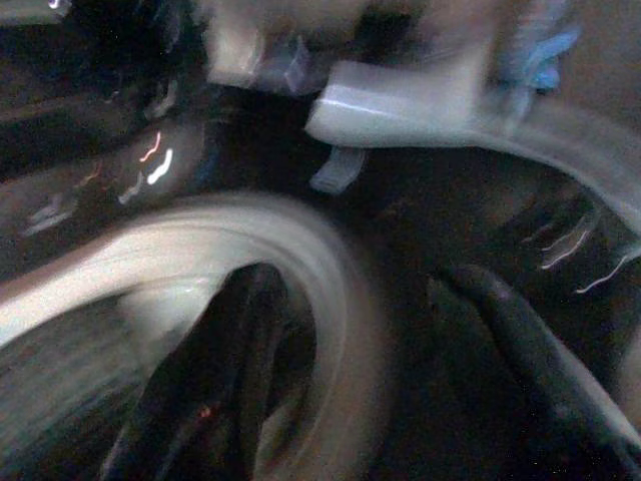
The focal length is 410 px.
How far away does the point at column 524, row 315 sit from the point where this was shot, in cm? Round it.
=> 7 cm
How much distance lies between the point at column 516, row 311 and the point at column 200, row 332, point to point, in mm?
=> 55 mm
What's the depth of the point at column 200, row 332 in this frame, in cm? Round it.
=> 7 cm
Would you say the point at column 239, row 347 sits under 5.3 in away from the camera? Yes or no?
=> yes
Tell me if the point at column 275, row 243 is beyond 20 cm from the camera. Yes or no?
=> yes
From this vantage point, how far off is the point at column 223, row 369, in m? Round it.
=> 0.06 m
